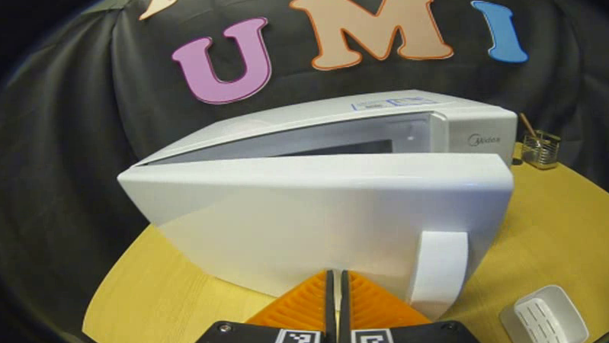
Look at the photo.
Straight-line distance, the spot at pixel (221, 309) to the white handle @ (438, 270): 30 cm.
Between the spot at pixel (447, 303) and the spot at pixel (221, 309), the nearer to the camera turns out to be the spot at pixel (447, 303).
Of the spot at pixel (142, 111) and the white handle @ (438, 270), the one in front from the camera's view is the white handle @ (438, 270).
